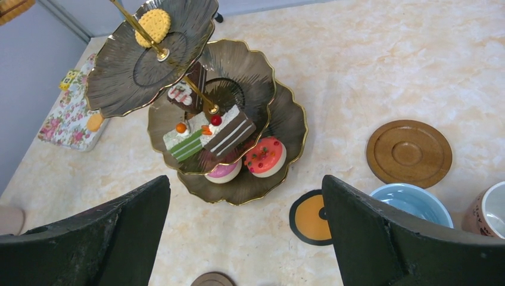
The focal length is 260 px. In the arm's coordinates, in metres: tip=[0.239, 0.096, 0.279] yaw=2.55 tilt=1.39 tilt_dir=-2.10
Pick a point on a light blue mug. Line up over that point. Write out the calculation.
Light blue mug: pixel (404, 196)
Where the gripper would land: (307, 245)
Gap right in the image ≈ 0.130 m
Gap up in the image ≈ 0.044 m
Image right, in the arm's axes = (cos(yaw), sin(yaw)) = (cos(2.55), sin(2.55)) = (-0.830, 0.558)
Image up, in the arm's axes = (-sin(yaw), cos(yaw)) = (-0.558, -0.830)
Move = gap right × image right + gap up × image up = 0.130 × (-0.830, 0.558) + 0.044 × (-0.558, -0.830) = (-0.132, 0.036) m
New position = tip + move = (0.239, 0.096) + (-0.132, 0.036) = (0.107, 0.132) m
Distance to move = √((-0.132)² + 0.036²) = 0.137 m
Lined up before the move (within 0.02 m)? 0.137 ≥ 0.02, so no
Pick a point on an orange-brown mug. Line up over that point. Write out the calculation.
Orange-brown mug: pixel (485, 215)
Where the gripper would land: (307, 245)
Gap right in the image ≈ 0.187 m
Gap up in the image ≈ 0.008 m
Image right, in the arm's axes = (cos(yaw), sin(yaw)) = (cos(2.55), sin(2.55)) = (-0.830, 0.558)
Image up, in the arm's axes = (-sin(yaw), cos(yaw)) = (-0.558, -0.830)
Move = gap right × image right + gap up × image up = 0.187 × (-0.830, 0.558) + 0.008 × (-0.558, -0.830) = (-0.160, 0.098) m
New position = tip + move = (0.239, 0.096) + (-0.160, 0.098) = (0.079, 0.194) m
Distance to move = √((-0.160)² + 0.098²) = 0.188 m
Lined up before the move (within 0.02 m)? 0.188 ≥ 0.02, so no
